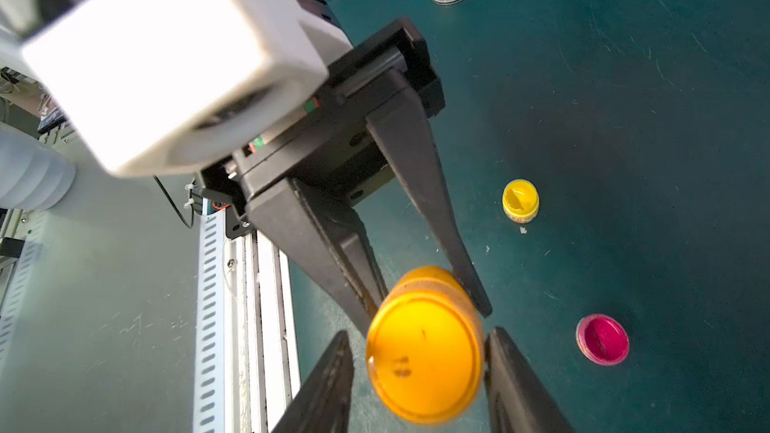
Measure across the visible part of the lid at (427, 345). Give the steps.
True size ≈ 3.1 cm
Opposite edges: (366, 347), (484, 344)
Size in pixels = sqrt((484 - 366)^2 + (347 - 344)^2) = 118 px
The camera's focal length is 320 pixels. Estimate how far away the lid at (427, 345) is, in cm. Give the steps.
Distance = focal length * true size / size in pixels = 320 * 3.1 / 118 = 8.4 cm
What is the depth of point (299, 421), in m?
0.064
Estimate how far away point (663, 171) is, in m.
0.303
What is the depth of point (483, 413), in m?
0.272
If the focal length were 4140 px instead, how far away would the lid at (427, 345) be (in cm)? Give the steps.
Distance = focal length * true size / size in pixels = 4140 * 3.1 / 118 = 108.8 cm
